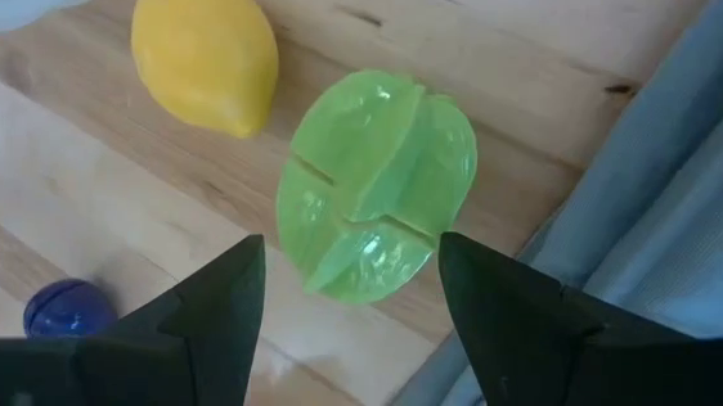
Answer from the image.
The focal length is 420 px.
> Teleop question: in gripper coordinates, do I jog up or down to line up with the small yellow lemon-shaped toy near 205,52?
Up.
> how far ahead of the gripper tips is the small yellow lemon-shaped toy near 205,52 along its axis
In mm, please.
27 millimeters.
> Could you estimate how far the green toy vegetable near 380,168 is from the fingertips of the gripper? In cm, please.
2.3 centimeters.
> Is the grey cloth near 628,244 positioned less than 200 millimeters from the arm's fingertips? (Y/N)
Y.
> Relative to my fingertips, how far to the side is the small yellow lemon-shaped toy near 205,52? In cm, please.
Left: 4.2 centimeters.
